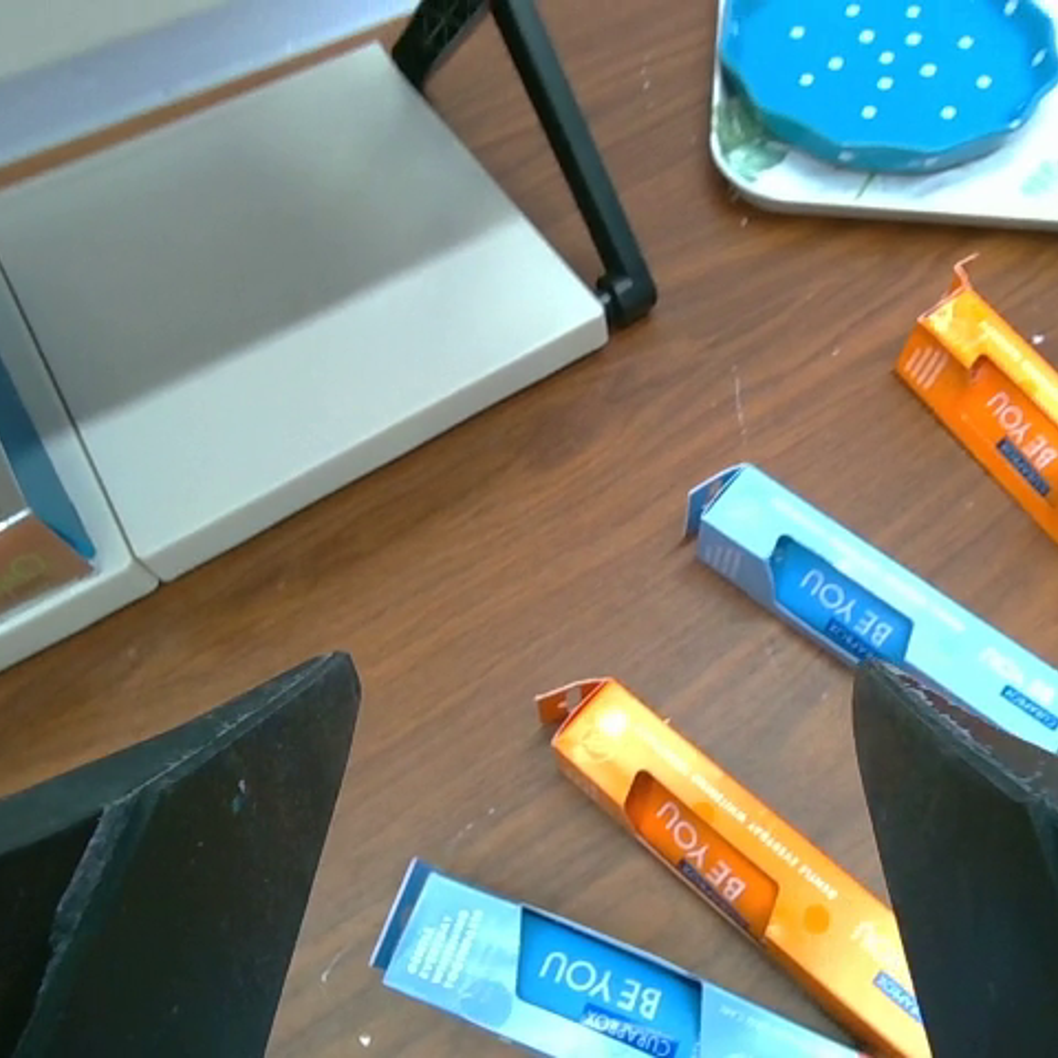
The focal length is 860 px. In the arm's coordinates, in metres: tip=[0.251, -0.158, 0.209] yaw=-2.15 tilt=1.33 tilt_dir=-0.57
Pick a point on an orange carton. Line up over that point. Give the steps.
Orange carton: pixel (715, 836)
Where the gripper would land: (629, 847)
Offset right in the picture ≈ 0.030 m
Offset up in the picture ≈ -0.002 m
Picture right, in the arm's axes = (cos(yaw), sin(yaw)) = (cos(-2.15), sin(-2.15)) = (-0.547, -0.837)
Picture up, in the arm's axes = (-sin(yaw), cos(yaw)) = (0.837, -0.547)
Move = offset right × picture right + offset up × picture up = 0.030 × (-0.547, -0.837) + (-0.002) × (0.837, -0.547) = (-0.018, -0.024) m
New position = tip + move = (0.251, -0.158) + (-0.018, -0.024) = (0.233, -0.182) m
Distance to move = √((-0.018)² + (-0.024)²) = 0.030 m
Already lined up (within 0.02 m)? 0.030 ≥ 0.02, so no
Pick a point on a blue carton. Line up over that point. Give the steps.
Blue carton: pixel (763, 538)
Where the gripper would land: (629, 847)
Offset right in the picture ≈ 0.053 m
Offset up in the picture ≈ 0.110 m
Picture right, in the arm's axes = (cos(yaw), sin(yaw)) = (cos(-2.15), sin(-2.15)) = (-0.547, -0.837)
Picture up, in the arm's axes = (-sin(yaw), cos(yaw)) = (0.837, -0.547)
Move = offset right × picture right + offset up × picture up = 0.053 × (-0.547, -0.837) + 0.110 × (0.837, -0.547) = (0.063, -0.105) m
New position = tip + move = (0.251, -0.158) + (0.063, -0.105) = (0.314, -0.263) m
Distance to move = √(0.063² + (-0.105)²) = 0.122 m
Already lined up (within 0.02 m)? 0.122 ≥ 0.02, so no
